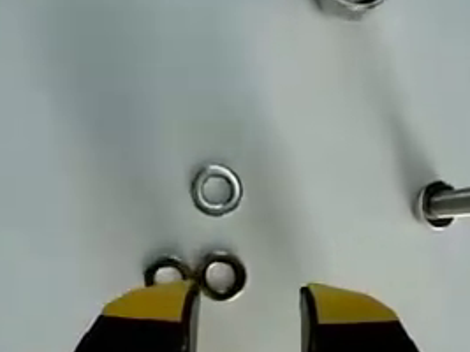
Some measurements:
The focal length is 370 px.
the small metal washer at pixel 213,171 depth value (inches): 6
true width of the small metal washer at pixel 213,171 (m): 0.02
